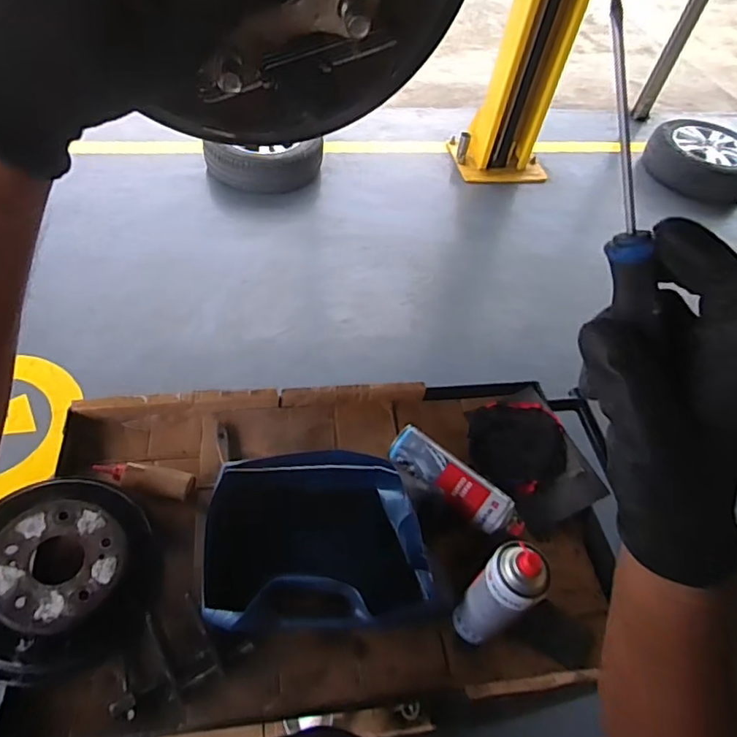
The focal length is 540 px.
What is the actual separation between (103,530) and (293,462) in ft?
0.886

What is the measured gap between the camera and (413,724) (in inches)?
54.40

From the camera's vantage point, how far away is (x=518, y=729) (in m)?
1.366

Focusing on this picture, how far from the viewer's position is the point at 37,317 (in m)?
2.036

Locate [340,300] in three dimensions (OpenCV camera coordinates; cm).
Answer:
(-14.1, -32.9, 260.1)

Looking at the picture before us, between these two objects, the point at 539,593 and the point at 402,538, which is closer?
the point at 539,593

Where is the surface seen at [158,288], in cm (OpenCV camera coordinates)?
(-94.4, -36.0, 236.4)

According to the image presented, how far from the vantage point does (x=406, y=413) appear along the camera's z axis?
95.5 centimetres

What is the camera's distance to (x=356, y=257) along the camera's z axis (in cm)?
257.4

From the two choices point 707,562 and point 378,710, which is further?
point 378,710

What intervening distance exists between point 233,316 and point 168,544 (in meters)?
1.571

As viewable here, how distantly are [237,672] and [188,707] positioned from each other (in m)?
0.069

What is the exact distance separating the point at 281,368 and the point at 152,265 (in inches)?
38.50

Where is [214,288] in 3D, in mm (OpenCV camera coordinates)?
(-713, -367, 2448)

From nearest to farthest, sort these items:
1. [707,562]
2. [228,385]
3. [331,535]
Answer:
1. [707,562]
2. [331,535]
3. [228,385]

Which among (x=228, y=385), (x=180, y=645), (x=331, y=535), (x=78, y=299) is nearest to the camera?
(x=180, y=645)

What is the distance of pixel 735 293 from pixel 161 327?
214.6 cm

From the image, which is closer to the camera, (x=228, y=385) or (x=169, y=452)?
(x=169, y=452)

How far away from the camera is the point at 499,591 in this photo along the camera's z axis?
2.087 ft

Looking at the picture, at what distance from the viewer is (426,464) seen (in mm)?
855

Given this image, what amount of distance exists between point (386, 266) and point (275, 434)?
1.729m

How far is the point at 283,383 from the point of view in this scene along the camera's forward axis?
6.437 ft

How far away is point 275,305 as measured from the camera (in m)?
2.393
